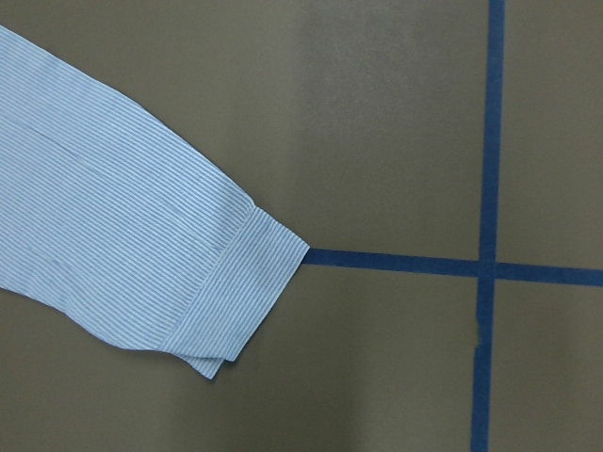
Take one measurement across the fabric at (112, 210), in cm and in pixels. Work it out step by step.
True size ≈ 13.6 cm
Endpoints: (57, 308), (162, 124)
Size in the image = √((162 - 57)² + (308 - 124)²) = 212 px
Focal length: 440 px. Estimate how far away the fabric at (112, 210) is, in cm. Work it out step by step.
Depth = focal length × true size / size in the image = 440 × 13.6 / 212 = 28.2 cm
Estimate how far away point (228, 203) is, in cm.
27.7
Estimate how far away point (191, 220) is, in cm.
27.8
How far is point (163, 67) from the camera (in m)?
0.291
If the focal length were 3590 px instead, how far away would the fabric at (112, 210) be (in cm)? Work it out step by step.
Depth = focal length × true size / size in the image = 3590 × 13.6 / 212 = 230.3 cm
